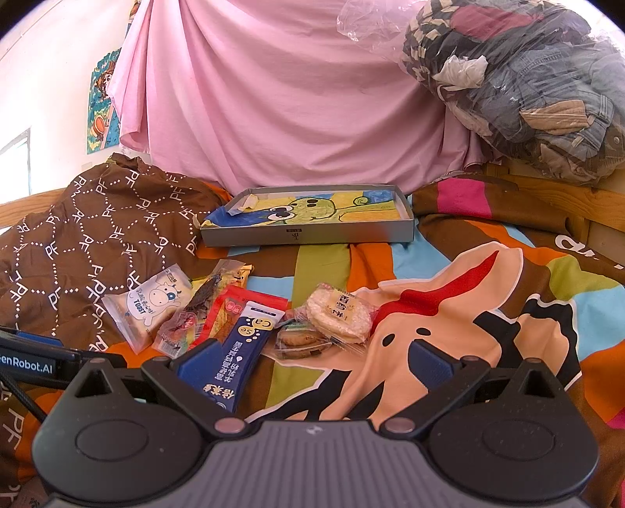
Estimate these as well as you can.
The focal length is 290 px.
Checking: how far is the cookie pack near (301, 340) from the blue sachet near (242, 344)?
58 mm
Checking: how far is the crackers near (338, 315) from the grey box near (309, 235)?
184 mm
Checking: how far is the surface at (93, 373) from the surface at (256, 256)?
395 mm
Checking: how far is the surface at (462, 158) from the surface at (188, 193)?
615 mm
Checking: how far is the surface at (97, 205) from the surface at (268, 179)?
397 mm
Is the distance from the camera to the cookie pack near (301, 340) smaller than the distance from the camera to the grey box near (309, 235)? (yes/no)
Yes
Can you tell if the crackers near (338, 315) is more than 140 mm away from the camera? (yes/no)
Yes
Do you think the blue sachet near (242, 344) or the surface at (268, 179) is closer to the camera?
The blue sachet near (242, 344)
